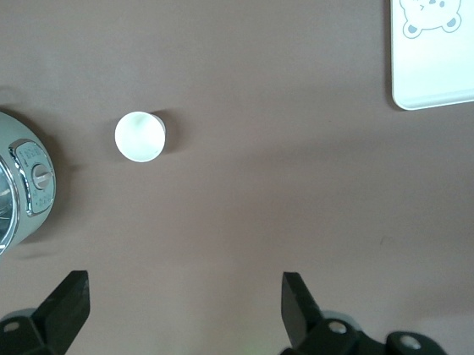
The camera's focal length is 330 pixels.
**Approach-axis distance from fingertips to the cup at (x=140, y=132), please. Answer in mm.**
352

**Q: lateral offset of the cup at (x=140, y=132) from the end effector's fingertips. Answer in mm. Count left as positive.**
92

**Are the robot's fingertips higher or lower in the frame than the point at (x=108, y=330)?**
higher

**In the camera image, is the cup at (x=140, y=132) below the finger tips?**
no

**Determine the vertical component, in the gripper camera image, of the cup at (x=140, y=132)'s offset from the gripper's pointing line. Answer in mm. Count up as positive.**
84

